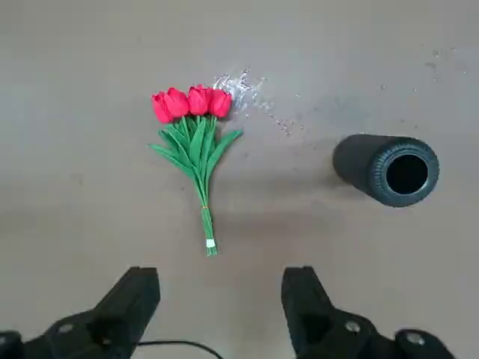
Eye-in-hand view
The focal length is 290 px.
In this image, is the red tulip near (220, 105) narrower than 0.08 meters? Yep
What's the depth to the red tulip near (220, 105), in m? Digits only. 0.512
